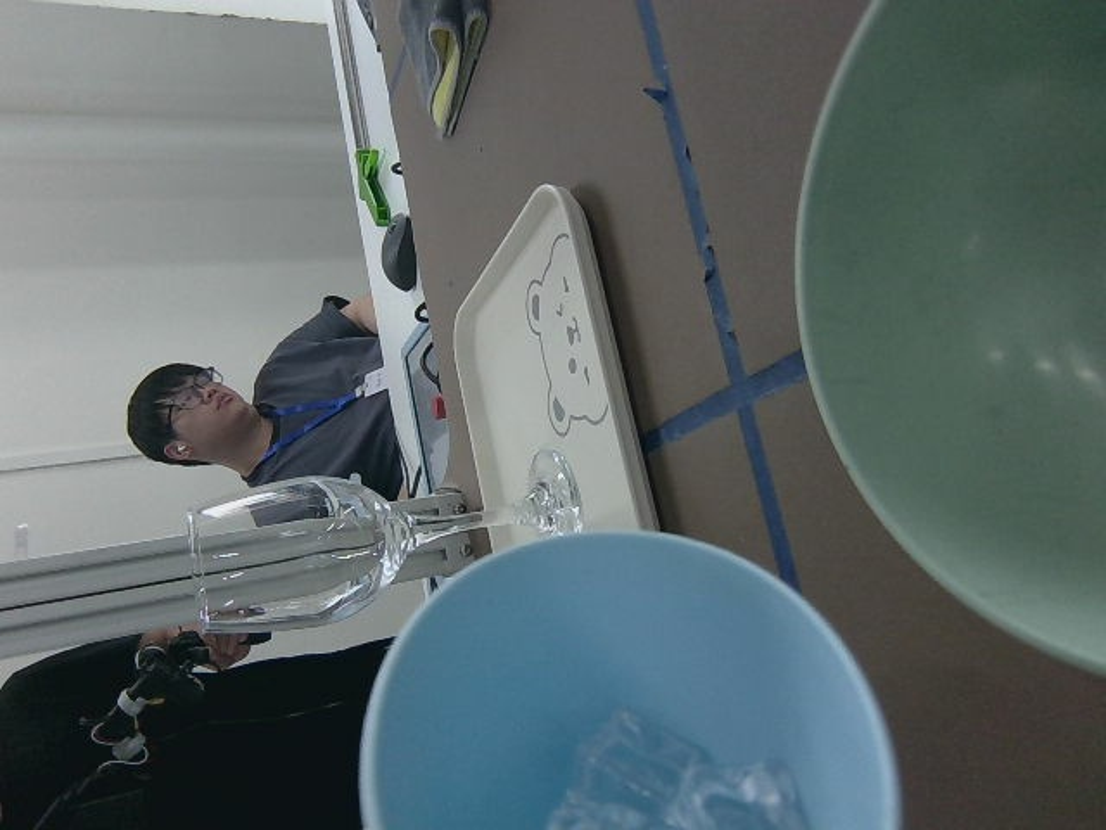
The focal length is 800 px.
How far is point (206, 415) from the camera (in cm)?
166.8
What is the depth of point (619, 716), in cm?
20.2
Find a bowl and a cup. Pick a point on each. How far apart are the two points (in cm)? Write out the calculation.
Bowl: pixel (970, 312), depth ≈ 18.5 cm
Cup: pixel (624, 694), depth ≈ 20.1 cm
Offset in the image plane ≈ 12.2 cm
Depth offset = 20.1 - 18.5 = 1.6 cm
Straight-line distance = sqrt(offset in the image plane^2 + depth offset^2) = sqrt(12.2^2 + 1.6^2) = 12.3 cm
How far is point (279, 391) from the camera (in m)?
1.738
